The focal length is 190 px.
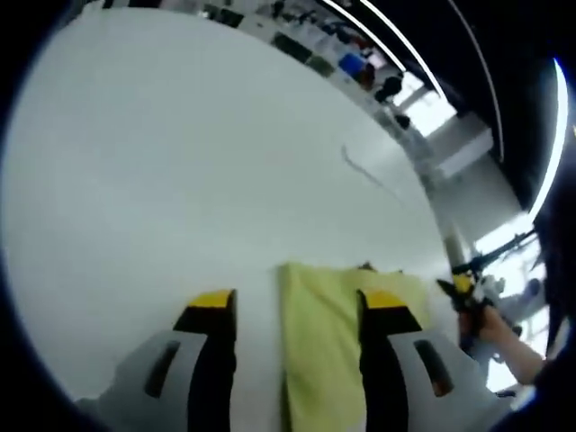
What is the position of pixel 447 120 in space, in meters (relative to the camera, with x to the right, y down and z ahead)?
(4.477, -2.638, 3.808)

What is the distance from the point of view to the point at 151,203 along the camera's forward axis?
0.427 feet

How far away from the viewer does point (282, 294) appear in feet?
0.543

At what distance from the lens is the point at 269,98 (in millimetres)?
330

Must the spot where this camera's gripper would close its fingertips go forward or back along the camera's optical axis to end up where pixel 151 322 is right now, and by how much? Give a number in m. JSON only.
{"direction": "back", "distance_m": 0.035}

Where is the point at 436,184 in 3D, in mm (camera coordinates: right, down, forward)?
(2554, -471, 2771)

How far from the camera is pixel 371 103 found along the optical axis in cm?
198.7

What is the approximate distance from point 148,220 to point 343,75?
7.560ft

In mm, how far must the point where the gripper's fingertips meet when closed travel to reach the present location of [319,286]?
77

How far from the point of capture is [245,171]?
211 mm

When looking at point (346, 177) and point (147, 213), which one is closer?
point (147, 213)

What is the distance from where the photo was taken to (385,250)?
319mm

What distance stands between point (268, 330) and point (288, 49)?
3.273 metres

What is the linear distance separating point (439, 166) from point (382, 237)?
4.295 metres

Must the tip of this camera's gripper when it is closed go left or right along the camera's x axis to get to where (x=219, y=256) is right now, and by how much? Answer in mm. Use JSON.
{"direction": "left", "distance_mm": 62}

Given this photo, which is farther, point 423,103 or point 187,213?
point 423,103

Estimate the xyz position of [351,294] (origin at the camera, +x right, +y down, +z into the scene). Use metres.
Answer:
(0.069, 0.104, 0.211)

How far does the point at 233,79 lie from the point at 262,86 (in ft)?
0.225

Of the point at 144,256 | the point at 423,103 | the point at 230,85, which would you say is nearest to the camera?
the point at 144,256

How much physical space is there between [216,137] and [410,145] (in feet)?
8.327

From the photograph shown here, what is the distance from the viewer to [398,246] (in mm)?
361

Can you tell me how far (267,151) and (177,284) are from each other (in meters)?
0.197

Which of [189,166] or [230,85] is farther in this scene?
[230,85]

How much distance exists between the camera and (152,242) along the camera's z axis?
0.119 m

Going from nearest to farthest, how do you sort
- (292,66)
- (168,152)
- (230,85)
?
(168,152)
(230,85)
(292,66)

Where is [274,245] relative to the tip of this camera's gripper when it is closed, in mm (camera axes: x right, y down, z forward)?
(-19, -15, 65)

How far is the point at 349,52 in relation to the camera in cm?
159.2
